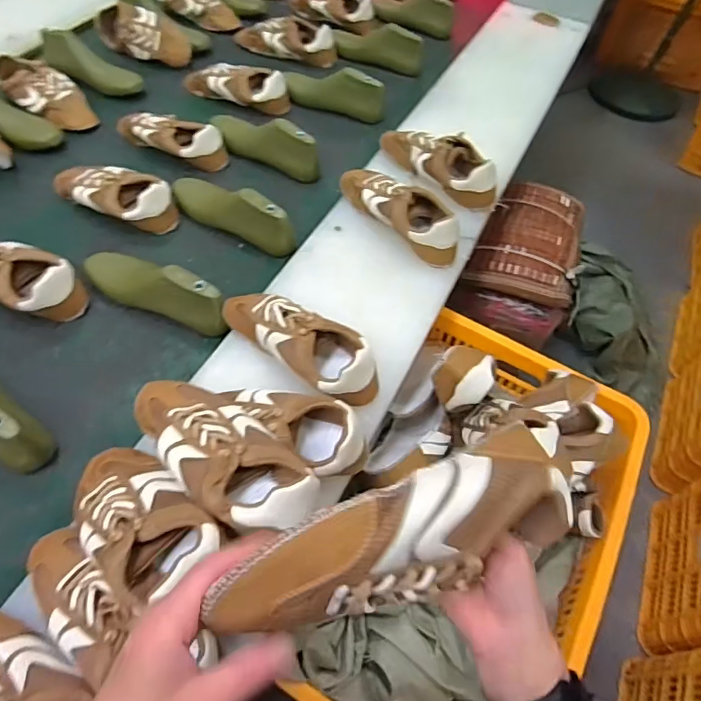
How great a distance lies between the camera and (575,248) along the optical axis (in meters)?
1.085

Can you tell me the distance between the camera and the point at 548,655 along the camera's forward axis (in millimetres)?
333

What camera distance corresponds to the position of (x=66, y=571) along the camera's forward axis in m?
0.500

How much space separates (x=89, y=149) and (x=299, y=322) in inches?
26.42

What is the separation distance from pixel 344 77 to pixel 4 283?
0.761 metres

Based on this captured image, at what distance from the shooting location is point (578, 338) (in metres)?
1.663

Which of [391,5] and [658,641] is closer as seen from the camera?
[658,641]

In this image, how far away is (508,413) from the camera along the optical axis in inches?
28.00

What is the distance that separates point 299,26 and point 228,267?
70.7 centimetres

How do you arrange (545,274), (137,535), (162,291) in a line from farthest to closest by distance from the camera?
(545,274) > (162,291) > (137,535)

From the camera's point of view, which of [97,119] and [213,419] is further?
[97,119]

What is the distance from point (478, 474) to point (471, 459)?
18 mm

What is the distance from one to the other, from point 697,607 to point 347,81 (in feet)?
4.359

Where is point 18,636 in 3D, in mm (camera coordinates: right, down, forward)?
(-306, 263, 477)

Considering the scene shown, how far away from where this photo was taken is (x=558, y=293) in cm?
100.3

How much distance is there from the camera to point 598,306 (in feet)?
5.458

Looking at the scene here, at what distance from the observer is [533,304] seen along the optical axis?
1045mm

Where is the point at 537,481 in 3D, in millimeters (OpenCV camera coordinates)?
(112, 78, 309)

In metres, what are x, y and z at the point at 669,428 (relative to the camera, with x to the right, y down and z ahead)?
(0.927, 0.226, 1.505)

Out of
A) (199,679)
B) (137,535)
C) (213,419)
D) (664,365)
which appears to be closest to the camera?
(199,679)

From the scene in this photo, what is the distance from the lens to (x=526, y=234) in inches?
42.93

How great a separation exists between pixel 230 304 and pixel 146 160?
0.467 metres

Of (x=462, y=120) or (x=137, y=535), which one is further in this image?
(x=462, y=120)
